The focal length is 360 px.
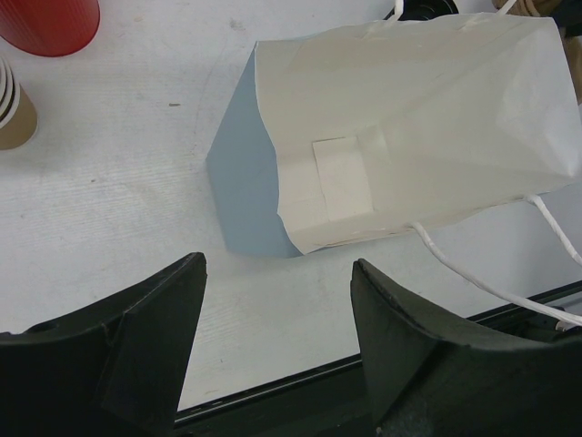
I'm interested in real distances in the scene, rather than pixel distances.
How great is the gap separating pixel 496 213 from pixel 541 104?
35.8 cm

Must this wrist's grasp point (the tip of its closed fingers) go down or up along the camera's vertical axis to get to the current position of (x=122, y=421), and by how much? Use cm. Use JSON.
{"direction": "down", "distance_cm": 2.7}

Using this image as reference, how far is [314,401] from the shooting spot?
451 mm

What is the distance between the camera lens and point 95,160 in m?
0.384

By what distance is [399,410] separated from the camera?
3.24 inches

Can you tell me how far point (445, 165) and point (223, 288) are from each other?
27.6 cm

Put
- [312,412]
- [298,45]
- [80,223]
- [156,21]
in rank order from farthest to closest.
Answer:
1. [312,412]
2. [156,21]
3. [80,223]
4. [298,45]

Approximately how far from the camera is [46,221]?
0.367 metres

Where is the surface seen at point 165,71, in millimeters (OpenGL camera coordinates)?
(-144, 175, -411)

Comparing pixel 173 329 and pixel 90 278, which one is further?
pixel 90 278

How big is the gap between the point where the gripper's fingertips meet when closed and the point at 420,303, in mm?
68

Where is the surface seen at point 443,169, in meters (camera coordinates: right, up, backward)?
(0.152, 0.052, -0.351)

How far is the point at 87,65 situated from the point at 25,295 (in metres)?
0.251

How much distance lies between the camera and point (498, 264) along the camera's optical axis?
561 mm

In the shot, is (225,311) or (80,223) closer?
(80,223)

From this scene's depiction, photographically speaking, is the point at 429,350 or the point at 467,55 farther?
the point at 467,55

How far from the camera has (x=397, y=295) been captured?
10.0cm

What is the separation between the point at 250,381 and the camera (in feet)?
1.406

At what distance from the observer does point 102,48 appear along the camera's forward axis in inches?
15.38

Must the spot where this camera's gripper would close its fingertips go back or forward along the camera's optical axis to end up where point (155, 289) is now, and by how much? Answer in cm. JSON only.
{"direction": "back", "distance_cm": 4.7}

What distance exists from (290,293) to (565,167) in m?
0.307

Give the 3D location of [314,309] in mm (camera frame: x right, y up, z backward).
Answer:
(32, -110, -458)

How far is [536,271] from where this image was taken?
23.14 inches

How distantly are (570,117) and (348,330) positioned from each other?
33.6 cm

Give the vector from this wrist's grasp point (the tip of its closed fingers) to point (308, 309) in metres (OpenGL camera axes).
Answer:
(0.030, -0.094, -0.306)

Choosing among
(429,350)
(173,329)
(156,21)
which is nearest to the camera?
(429,350)

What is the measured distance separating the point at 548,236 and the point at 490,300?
0.547 ft
